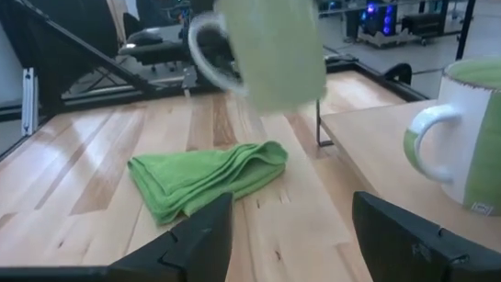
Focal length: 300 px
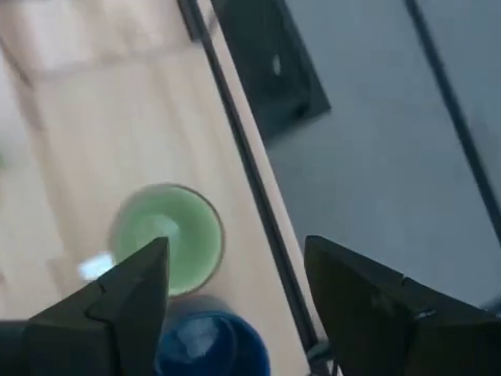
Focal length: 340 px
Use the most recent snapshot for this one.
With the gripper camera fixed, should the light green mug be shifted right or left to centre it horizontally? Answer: right
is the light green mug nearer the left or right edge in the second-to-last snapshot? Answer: right
